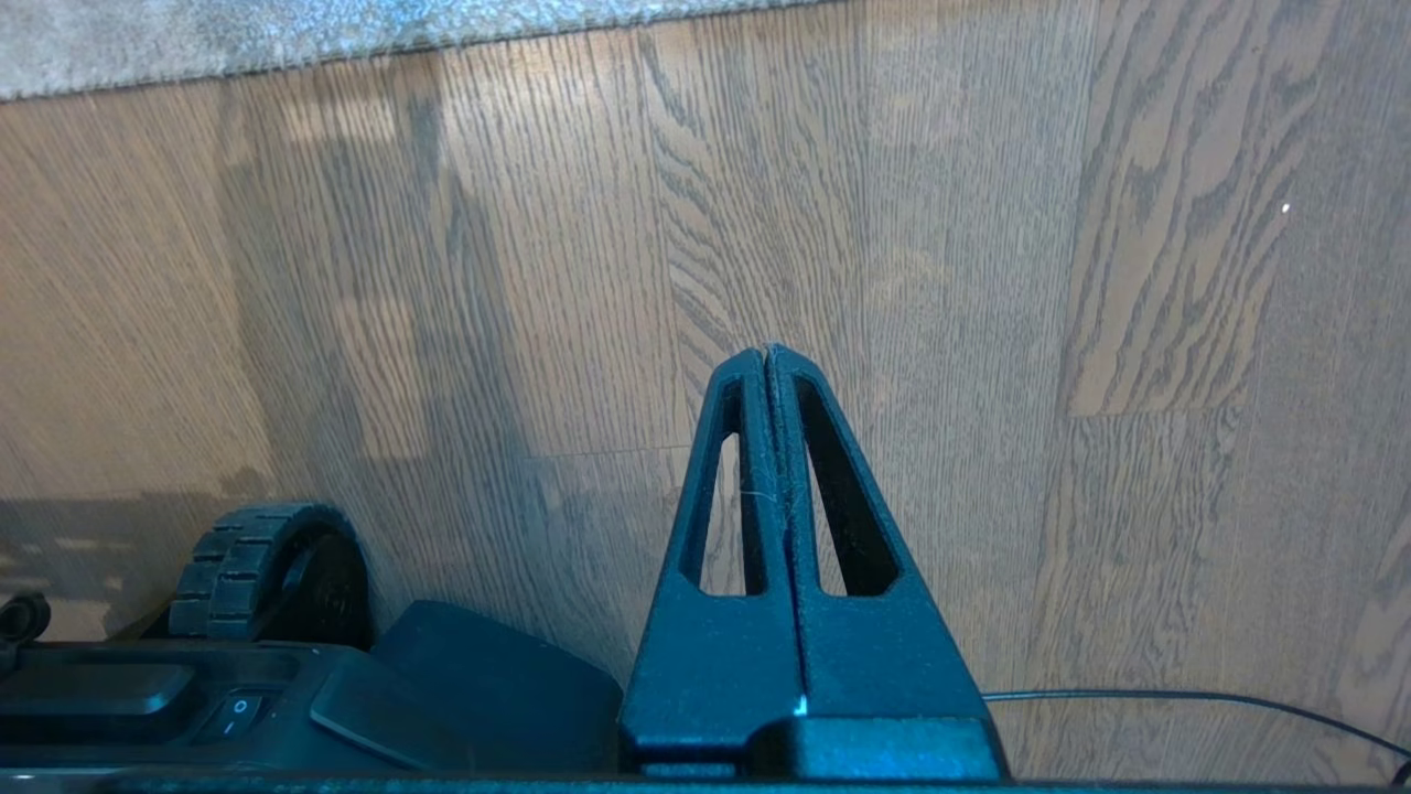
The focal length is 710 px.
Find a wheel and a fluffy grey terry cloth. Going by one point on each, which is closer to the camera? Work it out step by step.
Wheel: pixel (271, 586), depth ≈ 45.3 cm
Fluffy grey terry cloth: pixel (81, 45), depth ≈ 40.6 cm
Compare the depths: 40.6 < 45.3
Closer to the camera: fluffy grey terry cloth
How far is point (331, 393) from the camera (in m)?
0.51
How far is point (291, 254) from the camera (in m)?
0.46
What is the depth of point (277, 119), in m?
0.43
